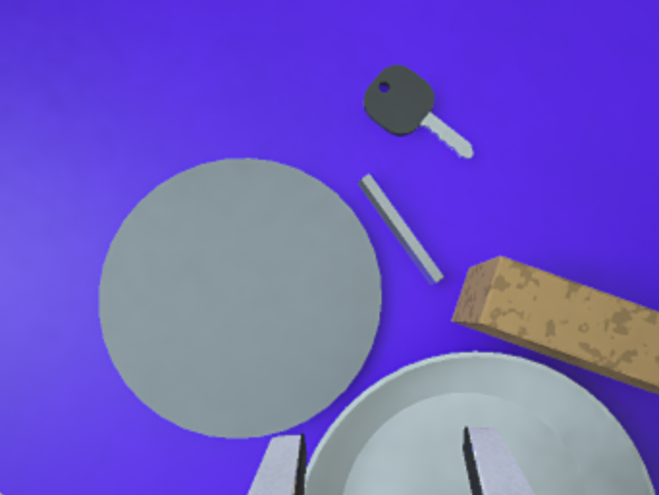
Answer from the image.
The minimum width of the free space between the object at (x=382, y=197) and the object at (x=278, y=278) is 0.3 inches.
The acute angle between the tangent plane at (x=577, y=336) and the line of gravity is 90 degrees.
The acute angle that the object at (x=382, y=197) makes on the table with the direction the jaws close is 57 degrees.
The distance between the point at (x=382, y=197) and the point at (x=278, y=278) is 1.7 inches.
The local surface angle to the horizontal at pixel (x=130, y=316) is 0 degrees.
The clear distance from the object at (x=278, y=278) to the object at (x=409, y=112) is 1.1 inches.
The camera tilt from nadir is 7 degrees.
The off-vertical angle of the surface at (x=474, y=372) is 39 degrees.
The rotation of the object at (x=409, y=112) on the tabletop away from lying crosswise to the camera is 39 degrees.
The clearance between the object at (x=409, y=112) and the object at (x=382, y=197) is 0.6 inches.
